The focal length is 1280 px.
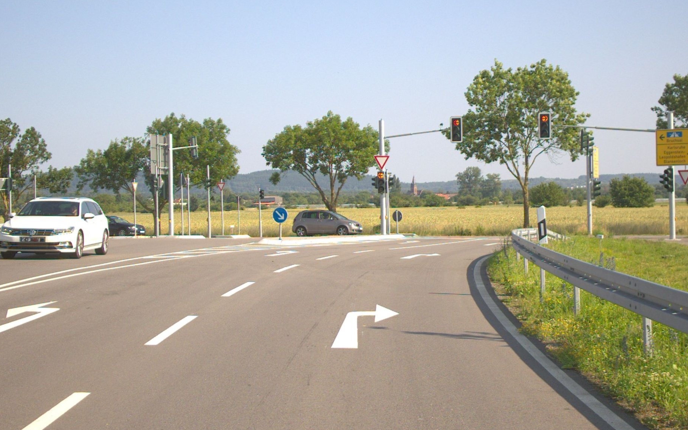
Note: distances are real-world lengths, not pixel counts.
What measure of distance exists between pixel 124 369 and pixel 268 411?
246 cm

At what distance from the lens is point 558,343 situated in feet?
43.1

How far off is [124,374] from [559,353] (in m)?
3.94

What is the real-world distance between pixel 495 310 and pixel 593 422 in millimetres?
8125

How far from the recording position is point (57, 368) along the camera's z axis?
10945mm

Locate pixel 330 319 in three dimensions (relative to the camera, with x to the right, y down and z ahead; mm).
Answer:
(-161, 1240, 15261)

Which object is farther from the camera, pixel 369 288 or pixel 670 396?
pixel 369 288

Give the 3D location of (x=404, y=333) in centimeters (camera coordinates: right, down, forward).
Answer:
(65, 127, 1385)

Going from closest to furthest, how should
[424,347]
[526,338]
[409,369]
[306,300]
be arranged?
[409,369] < [424,347] < [526,338] < [306,300]

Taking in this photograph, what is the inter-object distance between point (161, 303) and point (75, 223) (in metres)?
13.4

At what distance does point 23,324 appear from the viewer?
47.5ft

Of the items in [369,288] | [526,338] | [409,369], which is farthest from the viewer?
[369,288]

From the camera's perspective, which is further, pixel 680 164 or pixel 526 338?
pixel 680 164

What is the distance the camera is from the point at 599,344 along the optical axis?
1194 centimetres

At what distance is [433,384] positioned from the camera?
10.2 m

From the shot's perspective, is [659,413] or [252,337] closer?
[659,413]

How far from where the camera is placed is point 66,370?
1071cm

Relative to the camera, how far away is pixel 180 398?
943 cm

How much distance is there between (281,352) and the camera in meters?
12.2

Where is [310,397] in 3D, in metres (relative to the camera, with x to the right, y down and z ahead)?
(-0.25, 1.35, 9.56)

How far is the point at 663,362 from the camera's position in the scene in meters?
10.5

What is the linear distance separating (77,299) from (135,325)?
3.70 m

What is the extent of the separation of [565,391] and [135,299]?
361 inches
